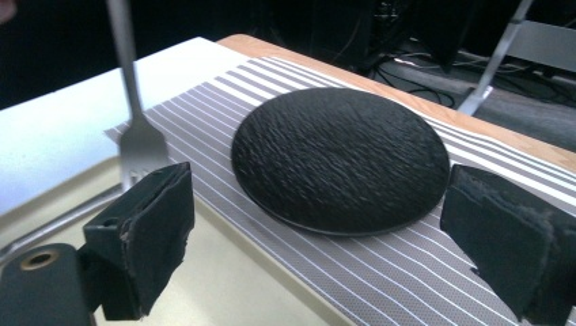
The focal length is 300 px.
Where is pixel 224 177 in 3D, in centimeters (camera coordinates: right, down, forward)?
(-6.1, 1.4, 28.9)

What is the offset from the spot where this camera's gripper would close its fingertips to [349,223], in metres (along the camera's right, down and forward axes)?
(0.039, 0.041, 0.116)

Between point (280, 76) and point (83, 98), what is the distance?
26.9cm

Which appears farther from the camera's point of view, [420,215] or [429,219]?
[429,219]

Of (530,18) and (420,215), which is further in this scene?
(530,18)

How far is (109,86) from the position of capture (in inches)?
16.39

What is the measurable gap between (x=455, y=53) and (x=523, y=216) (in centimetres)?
164.3

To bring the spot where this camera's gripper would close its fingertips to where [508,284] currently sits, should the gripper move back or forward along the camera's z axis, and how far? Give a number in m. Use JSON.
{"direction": "back", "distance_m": 0.046}

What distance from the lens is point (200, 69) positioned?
448 mm

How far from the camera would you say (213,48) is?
0.504 m

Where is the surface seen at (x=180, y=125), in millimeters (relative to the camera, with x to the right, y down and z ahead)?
(-127, -44, 349)

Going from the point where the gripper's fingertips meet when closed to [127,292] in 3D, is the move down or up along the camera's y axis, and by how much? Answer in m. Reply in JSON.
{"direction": "down", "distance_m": 0.022}

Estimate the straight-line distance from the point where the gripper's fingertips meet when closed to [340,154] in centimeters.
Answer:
19.5

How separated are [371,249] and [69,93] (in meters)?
0.436

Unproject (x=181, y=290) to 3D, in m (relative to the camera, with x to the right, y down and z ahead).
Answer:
(-0.075, 0.091, 0.209)

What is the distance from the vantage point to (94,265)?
0.062m

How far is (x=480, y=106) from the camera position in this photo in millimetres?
1471

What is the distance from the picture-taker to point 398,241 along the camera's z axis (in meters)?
0.239

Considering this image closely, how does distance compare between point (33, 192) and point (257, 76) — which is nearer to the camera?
point (33, 192)

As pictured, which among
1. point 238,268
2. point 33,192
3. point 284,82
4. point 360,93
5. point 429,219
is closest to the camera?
point 238,268

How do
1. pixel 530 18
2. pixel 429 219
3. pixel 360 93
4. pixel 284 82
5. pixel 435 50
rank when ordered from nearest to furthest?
pixel 429 219
pixel 360 93
pixel 284 82
pixel 530 18
pixel 435 50

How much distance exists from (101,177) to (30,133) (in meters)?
0.138

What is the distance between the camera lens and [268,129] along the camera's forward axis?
1.048 ft

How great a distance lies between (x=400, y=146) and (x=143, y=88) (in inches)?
13.56

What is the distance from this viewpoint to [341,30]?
142.3 cm

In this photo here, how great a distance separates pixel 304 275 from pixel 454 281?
11.0cm

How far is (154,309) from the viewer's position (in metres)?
0.201
